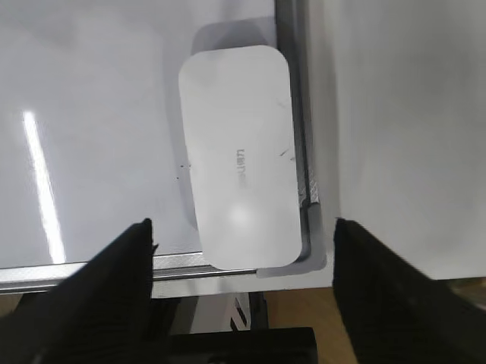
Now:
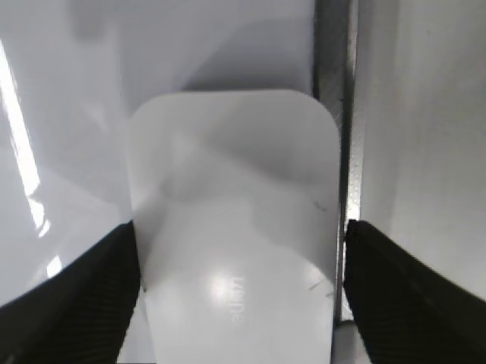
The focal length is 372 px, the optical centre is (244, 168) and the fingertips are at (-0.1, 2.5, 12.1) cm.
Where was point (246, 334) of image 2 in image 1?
[247, 189]
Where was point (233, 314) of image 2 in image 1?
[239, 174]
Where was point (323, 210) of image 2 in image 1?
[283, 107]
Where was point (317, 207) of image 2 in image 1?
[279, 105]
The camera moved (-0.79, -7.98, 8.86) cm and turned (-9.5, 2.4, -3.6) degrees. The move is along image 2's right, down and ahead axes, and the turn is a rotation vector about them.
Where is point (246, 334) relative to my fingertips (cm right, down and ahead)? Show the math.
Match in image 1: (247, 189)
Lens distortion: small
With the camera's turn undone = (247, 189) rotated by (9.5, -2.4, 3.6) degrees = (232, 127)
Parallax in y = 127 - 334 = -207 px
Pixels from centre = 127 - 168 = -41 px
Depth = (focal length * move down - pixels from centre * move ahead) / parallax = (372 * (-7.98) - (-41) * 8.86) / (-207) = (-2968.56 - (-363.26)) / (-207) = -2605.3 / (-207) = 12.6 cm
Right of the camera = (x - centre x) * depth / focal length = (246 - 244) * 12.6 / 372 = 0.1 cm
Down from the camera = (y - centre y) * depth / focal length = (334 - 168) * 12.6 / 372 = 5.6 cm
Offset = (right, down, depth) - fingertips = (0.1, 5.6, 12.6) - (-0.1, 2.5, 12.1) = (0.2, 3.1, 0.5) cm
If I closed now, would that point be between the fingertips? no
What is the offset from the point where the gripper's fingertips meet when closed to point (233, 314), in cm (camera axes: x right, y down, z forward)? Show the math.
Match in image 1: (239, 174)
Lens distortion: small
With the camera's turn undone = (239, 174) rotated by (9.5, -2.4, 3.6) degrees = (225, 111)
Parallax in y = 111 - 314 = -203 px
Pixels from centre = 111 - 168 = -57 px
Depth = (focal length * move down - pixels from centre * move ahead) / parallax = (372 * (-7.98) - (-57) * 8.86) / (-203) = (-2968.56 - (-505.02)) / (-203) = -2463.54 / (-203) = 12.1 cm
Right of the camera = (x - centre x) * depth / focal length = (233 - 244) * 12.1 / 372 = -0.4 cm
Down from the camera = (y - centre y) * depth / focal length = (314 - 168) * 12.1 / 372 = 4.7 cm
Offset = (right, down, depth) - fingertips = (-0.4, 4.7, 12.1) - (-0.1, 2.5, 12.1) = (-0.3, 2.2, 0.0) cm
If I closed now, would that point be between the fingertips? no
